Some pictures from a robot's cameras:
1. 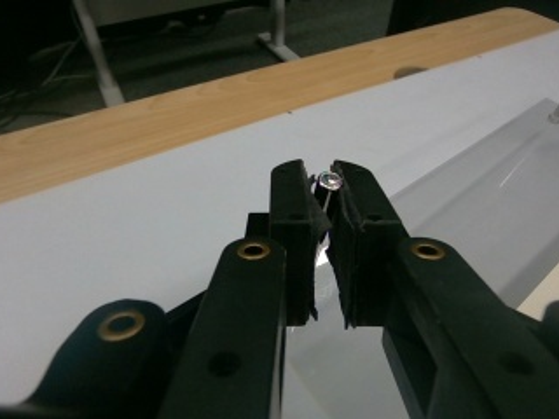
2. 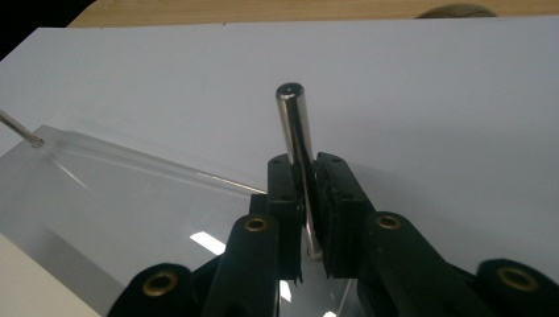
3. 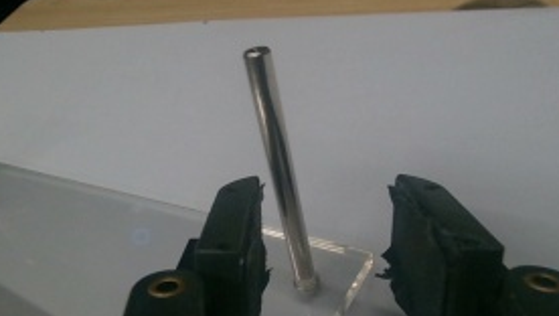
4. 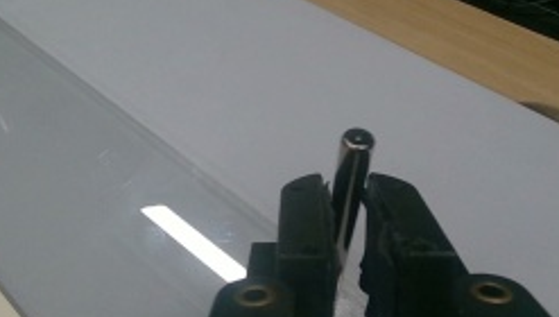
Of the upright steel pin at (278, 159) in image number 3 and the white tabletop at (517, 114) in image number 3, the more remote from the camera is the white tabletop.
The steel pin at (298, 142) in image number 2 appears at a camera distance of 8 cm.
